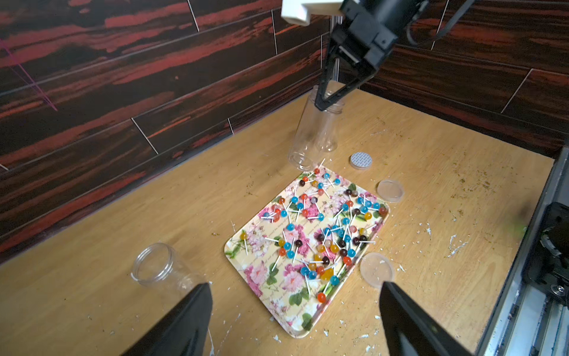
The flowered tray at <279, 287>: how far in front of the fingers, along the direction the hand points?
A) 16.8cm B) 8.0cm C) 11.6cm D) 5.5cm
A) 16.8cm
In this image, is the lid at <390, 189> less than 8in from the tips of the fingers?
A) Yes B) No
B) No
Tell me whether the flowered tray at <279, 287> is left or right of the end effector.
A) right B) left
B) left
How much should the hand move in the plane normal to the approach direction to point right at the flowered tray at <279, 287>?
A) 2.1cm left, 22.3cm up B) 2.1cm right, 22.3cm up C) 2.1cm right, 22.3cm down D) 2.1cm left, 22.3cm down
D) 2.1cm left, 22.3cm down
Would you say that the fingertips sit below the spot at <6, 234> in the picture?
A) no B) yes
B) yes
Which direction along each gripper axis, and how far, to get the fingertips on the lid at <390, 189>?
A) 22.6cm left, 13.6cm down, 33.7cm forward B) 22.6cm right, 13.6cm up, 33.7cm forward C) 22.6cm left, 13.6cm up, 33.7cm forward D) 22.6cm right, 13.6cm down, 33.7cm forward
D) 22.6cm right, 13.6cm down, 33.7cm forward
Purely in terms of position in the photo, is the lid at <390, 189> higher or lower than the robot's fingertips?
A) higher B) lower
A) higher
